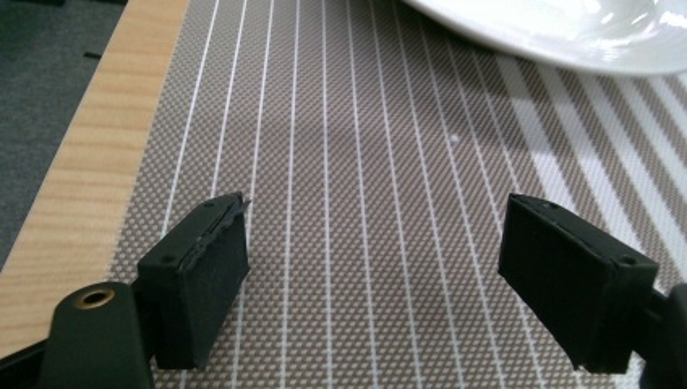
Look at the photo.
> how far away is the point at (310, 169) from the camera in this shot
Depth: 12.9 cm.
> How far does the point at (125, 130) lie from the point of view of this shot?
It's roughly 12.5 cm from the lens.
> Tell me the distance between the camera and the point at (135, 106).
Roughly 13.1 cm from the viewpoint.
